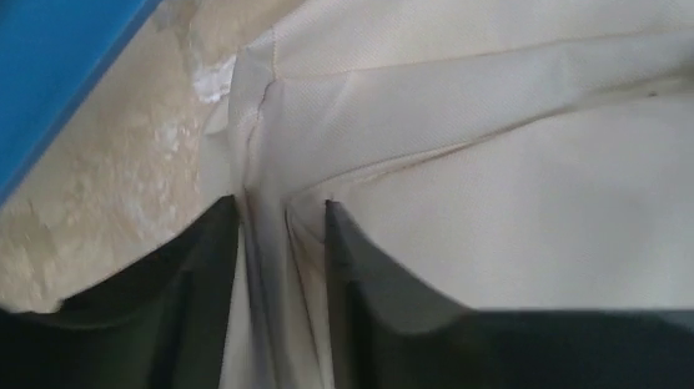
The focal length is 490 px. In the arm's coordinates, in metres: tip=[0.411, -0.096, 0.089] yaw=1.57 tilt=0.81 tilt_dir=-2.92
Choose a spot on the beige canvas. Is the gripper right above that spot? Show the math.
Beige canvas: at (499, 137)
Where the gripper would land: (296, 194)
Error right in the image ≈ 0.069 m
Error up in the image ≈ 0.020 m
Image right, in the arm's axes = (cos(yaw), sin(yaw)) = (cos(1.57), sin(1.57)) = (0.001, 1.000)
Image up, in the arm's axes = (-sin(yaw), cos(yaw)) = (-1.000, 0.001)
Move = error right × image right + error up × image up = 0.069 × (0.001, 1.000) + 0.020 × (-1.000, 0.001) = (-0.020, 0.069) m
Goal = tip + move = (0.411, -0.096) + (-0.020, 0.069) = (0.391, -0.027) m
Length of the move = √((-0.020)² + 0.069²) = 0.072 m
Lined up (within 0.02 m)? 0.072 ≥ 0.02, so no
